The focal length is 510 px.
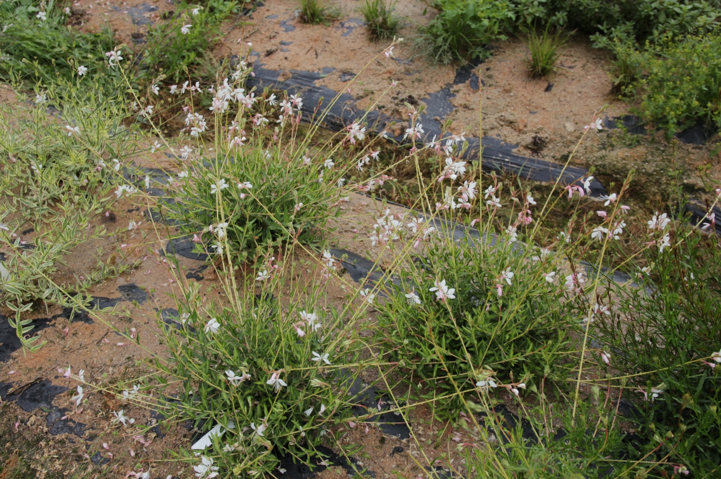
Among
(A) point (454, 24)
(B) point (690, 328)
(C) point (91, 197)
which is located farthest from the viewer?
(A) point (454, 24)

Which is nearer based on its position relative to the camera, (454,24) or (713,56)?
(713,56)

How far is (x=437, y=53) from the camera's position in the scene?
4840mm

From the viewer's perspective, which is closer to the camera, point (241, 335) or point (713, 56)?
point (241, 335)

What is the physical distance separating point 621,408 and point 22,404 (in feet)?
8.93

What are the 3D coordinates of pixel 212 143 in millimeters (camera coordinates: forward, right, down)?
(4297, -1251, -809)

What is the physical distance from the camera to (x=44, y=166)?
321cm

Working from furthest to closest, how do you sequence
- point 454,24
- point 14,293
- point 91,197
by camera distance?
point 454,24 → point 91,197 → point 14,293

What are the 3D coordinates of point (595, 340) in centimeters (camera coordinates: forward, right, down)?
(244, 113, 49)

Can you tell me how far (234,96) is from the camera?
8.84 ft

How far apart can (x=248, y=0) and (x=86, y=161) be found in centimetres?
329

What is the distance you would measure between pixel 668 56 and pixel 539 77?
1.01m

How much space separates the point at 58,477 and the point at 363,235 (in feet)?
6.60

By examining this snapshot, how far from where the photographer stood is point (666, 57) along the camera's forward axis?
13.9 feet

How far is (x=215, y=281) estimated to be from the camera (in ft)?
9.48

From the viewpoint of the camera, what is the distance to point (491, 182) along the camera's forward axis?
4.01 meters

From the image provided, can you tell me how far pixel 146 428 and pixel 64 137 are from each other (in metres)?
2.03

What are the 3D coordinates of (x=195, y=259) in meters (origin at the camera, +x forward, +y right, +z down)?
(3.01, -0.98, 0.12)

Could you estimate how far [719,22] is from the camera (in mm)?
4324

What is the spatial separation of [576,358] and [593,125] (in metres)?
1.04

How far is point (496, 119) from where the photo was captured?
441 cm

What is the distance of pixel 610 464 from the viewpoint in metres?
1.88

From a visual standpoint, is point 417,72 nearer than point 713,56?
No
